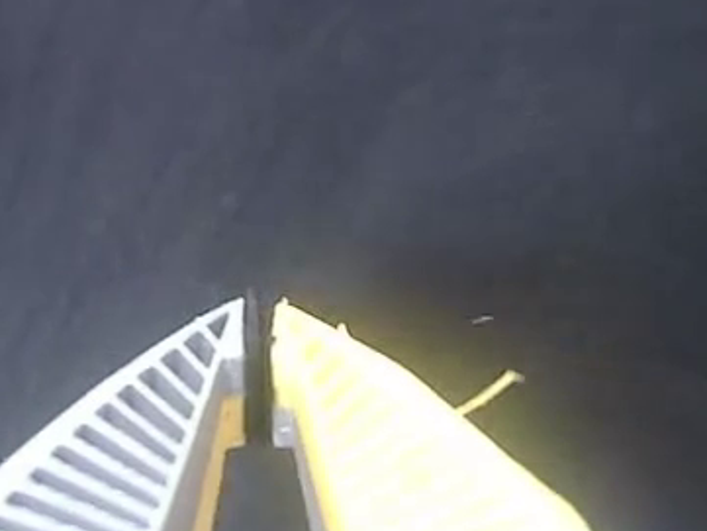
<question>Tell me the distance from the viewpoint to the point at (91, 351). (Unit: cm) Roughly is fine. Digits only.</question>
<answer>16</answer>
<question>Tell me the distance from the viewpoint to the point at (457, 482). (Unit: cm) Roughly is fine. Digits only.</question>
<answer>9</answer>
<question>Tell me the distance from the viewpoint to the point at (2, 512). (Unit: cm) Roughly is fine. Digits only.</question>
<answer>9</answer>
